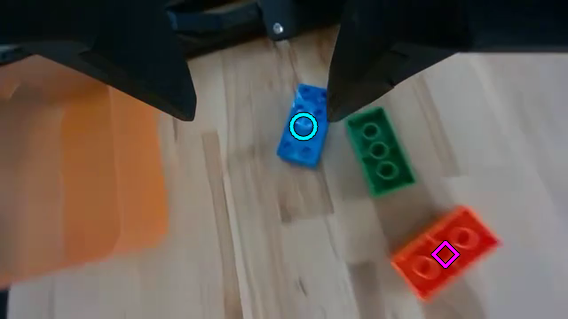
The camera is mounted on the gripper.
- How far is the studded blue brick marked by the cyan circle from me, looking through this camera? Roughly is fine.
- Around 9 inches
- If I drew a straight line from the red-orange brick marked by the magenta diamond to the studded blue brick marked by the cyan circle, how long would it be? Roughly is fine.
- Around 5 inches
